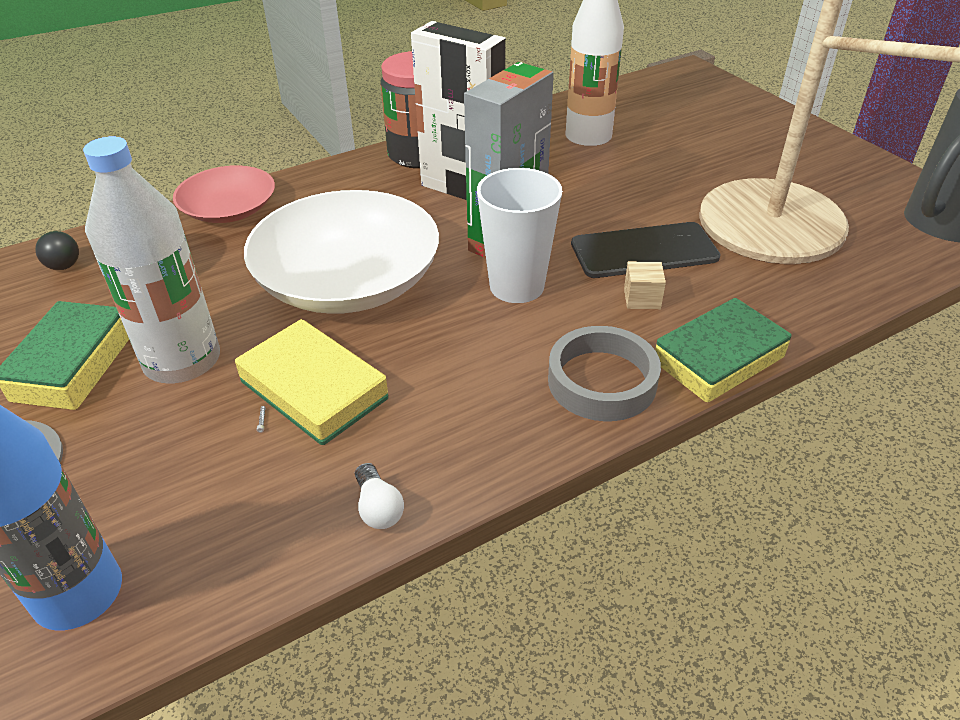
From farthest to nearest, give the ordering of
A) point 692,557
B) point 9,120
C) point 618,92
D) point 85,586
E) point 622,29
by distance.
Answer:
1. point 9,120
2. point 692,557
3. point 618,92
4. point 622,29
5. point 85,586

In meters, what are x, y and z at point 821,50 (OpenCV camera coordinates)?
(0.316, -0.286, 0.737)

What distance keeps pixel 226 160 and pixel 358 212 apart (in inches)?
76.19

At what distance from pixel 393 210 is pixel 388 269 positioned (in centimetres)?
7.0

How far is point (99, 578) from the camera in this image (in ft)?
1.726

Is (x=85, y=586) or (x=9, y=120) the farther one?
(x=9, y=120)

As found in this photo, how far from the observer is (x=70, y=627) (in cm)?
52.9

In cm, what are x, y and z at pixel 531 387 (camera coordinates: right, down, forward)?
(4.5, 2.4, 69.3)

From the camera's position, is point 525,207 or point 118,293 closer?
point 118,293

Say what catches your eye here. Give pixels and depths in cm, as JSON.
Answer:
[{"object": "ball", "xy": [57, 250], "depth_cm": 80.1}, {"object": "sponge", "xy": [63, 355], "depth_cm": 68.0}]

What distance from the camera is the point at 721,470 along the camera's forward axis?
5.334 ft

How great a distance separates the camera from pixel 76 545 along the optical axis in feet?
1.633

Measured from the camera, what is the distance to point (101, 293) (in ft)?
2.617

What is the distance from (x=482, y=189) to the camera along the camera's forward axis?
0.735 meters

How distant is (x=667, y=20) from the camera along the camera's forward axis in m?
3.447

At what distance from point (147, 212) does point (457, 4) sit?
3.371 m

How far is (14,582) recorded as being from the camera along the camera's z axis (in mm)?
491

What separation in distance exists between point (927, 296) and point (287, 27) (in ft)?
7.394
